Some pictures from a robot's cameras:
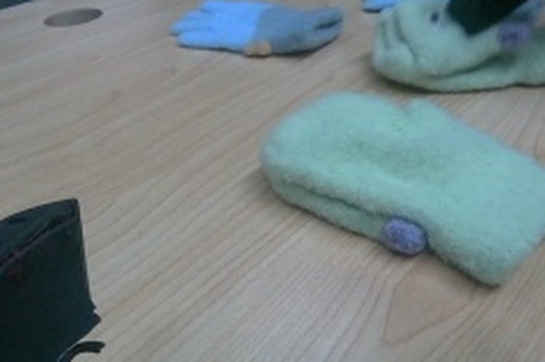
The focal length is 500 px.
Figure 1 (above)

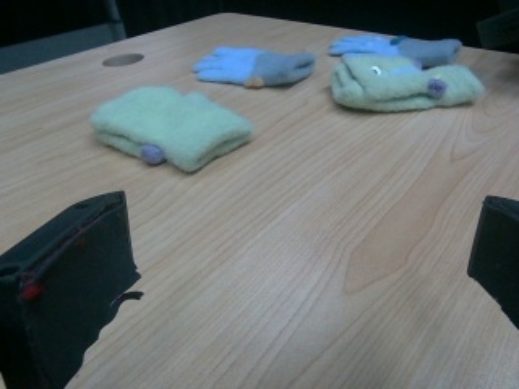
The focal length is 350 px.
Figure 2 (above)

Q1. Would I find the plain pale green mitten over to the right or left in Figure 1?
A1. Right.

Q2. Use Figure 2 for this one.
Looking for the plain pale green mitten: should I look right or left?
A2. Left.

